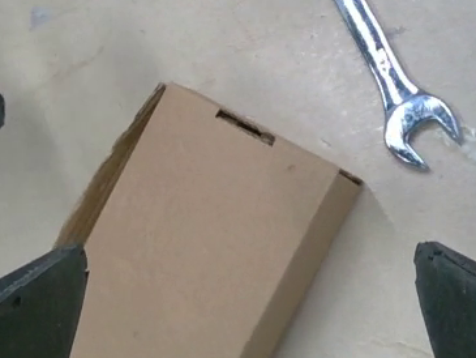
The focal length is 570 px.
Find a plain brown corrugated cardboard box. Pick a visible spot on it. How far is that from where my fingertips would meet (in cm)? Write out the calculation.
Where the fingertips would meet: at (251, 240), depth ≈ 14.8 cm
Plain brown corrugated cardboard box: at (211, 211), depth ≈ 23.8 cm
Forward = object depth - fingertip depth = 23.8 - 14.8 = 9.0 cm
Right of the fingertips ≈ -1.8 cm
Down from the fingertips ≈ 0.4 cm
Total distance = √(forward² + right² + down²) = √(9.0² + (-1.8)² + 0.4²) = 9.2 cm
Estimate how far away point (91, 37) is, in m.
0.35
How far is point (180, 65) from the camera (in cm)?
32.3
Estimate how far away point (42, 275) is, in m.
0.12
